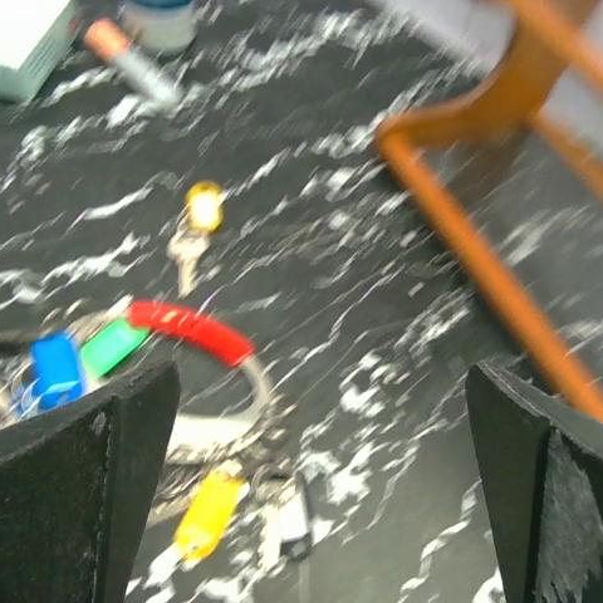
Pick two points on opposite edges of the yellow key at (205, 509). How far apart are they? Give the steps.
Physical size ≈ 2.1 cm
Edges: (193, 503), (229, 521)
Size in the image = √((229 − 193)² + (521 − 503)²) = 40 px
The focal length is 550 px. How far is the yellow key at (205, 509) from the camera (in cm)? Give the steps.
Depth = focal length × physical size / size in the image = 550 × 2.1 / 40 = 28.9 cm
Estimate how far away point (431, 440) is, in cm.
33.7
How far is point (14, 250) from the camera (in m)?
0.361
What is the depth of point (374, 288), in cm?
39.7
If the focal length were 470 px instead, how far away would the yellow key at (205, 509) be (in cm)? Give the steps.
Depth = focal length × physical size / size in the image = 470 × 2.1 / 40 = 24.7 cm
